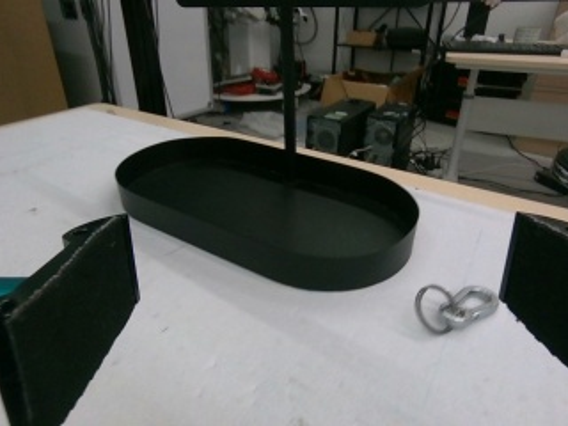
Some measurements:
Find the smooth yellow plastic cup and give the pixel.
No smooth yellow plastic cup in view, so I can't say.
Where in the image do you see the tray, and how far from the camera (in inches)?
(256, 258), 10.9 inches
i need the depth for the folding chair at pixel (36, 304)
There isn't a folding chair in this view.
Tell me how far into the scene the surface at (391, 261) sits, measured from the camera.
Roughly 10.7 inches
